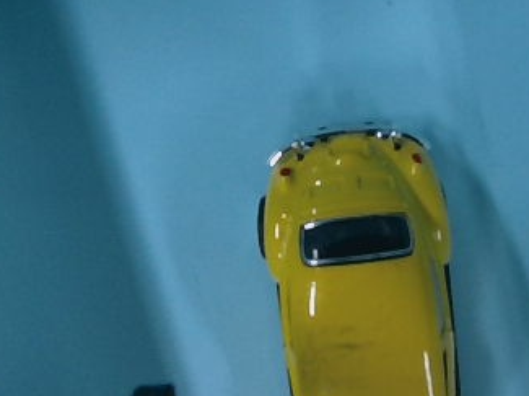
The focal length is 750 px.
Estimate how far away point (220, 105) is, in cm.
20.3
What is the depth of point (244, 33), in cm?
20.1
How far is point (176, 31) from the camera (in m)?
0.201
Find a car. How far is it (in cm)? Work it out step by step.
Pixel: (352, 215)
Edges: (283, 334), (453, 317)
Apparent size = sqrt((453 - 283)^2 + (334 - 317)^2) = 171 px
True size: about 4.0 cm
Depth = focal length * true size / apparent size = 750 * 4.0 / 171 = 17.5 cm
